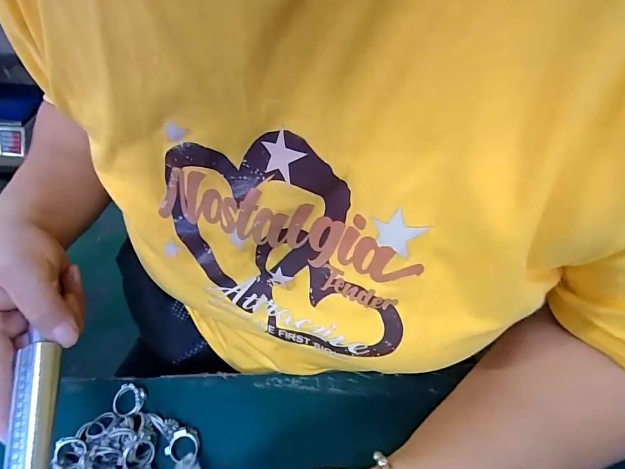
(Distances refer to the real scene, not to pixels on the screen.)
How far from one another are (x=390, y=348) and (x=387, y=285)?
41 mm

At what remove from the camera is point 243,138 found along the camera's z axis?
0.170 meters

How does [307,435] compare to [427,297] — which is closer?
[427,297]

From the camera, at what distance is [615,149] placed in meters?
0.115

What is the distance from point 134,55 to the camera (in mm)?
157

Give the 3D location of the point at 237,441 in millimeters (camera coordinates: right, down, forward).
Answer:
(-54, 147, 257)

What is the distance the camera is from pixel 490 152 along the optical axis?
0.125 meters

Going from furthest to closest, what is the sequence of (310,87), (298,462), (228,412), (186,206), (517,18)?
(228,412) → (298,462) → (186,206) → (310,87) → (517,18)

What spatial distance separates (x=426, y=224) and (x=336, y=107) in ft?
0.190

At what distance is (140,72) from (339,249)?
124 mm

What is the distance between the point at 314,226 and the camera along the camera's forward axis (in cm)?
18.2

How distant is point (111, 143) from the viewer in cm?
19.1

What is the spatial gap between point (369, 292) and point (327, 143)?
0.243 ft

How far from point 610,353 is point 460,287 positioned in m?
0.105

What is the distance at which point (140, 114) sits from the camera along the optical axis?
175mm

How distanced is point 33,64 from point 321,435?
0.322m

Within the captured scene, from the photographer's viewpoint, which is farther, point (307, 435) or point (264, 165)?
point (307, 435)

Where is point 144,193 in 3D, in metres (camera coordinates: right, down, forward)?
(-0.099, -0.024, 0.208)

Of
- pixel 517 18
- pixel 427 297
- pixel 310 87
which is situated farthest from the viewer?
pixel 427 297

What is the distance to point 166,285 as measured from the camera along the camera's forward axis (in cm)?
23.7

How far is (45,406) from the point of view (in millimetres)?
193

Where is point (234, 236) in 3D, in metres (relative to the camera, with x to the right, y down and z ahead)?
(-0.043, 0.001, 0.197)

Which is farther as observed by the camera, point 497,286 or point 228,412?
point 228,412
